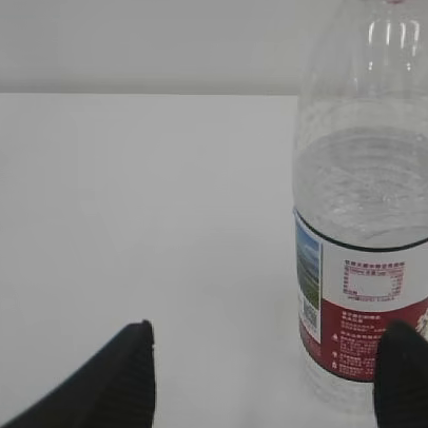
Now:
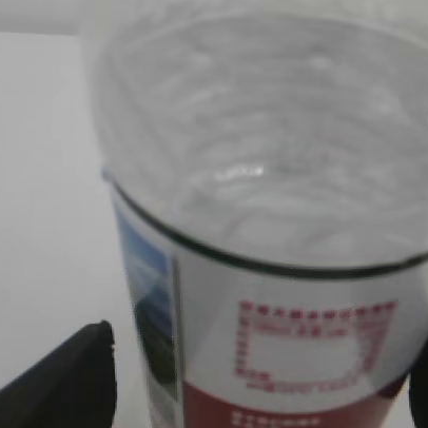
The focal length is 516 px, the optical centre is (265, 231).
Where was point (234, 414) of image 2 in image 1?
[343, 313]
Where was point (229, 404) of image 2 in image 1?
[341, 307]
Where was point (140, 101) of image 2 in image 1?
[281, 146]
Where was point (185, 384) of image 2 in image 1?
[322, 299]
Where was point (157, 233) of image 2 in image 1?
[316, 235]
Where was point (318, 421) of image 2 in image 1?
[379, 317]
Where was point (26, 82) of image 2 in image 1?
[206, 135]
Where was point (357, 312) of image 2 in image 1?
[389, 265]
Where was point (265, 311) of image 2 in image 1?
[354, 264]
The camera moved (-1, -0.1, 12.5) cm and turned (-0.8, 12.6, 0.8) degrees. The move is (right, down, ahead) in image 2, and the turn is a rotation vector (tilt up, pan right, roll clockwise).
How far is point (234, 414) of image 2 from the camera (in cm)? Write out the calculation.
Same point in image 1: (343, 313)
Lens distortion: small
With the camera's turn undone = (343, 313) rotated by (0.8, -12.6, -0.8) degrees = (230, 305)
Disparity in y = 305 - 414 = -109 px
Pixels from centre = 305 - 231 = 74 px
Depth = (focal length · move down - pixels from centre · move ahead) / disparity = (516 · (-0.1) - 74 · 12.5) / (-109) = (-51.6 - 925) / (-109) = -976.6 / (-109) = 9.0 cm
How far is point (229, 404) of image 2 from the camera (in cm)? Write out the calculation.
Same point in image 1: (341, 307)
Lens distortion: small
With the camera's turn undone = (341, 307) rotated by (0.8, -12.6, -0.8) degrees = (228, 299)
Disparity in y = 299 - 404 = -105 px
Pixels from centre = 299 - 231 = 68 px
Depth = (focal length · move down - pixels from centre · move ahead) / disparity = (516 · (-0.1) - 68 · 12.5) / (-105) = (-51.6 - 850) / (-105) = -901.6 / (-105) = 8.6 cm
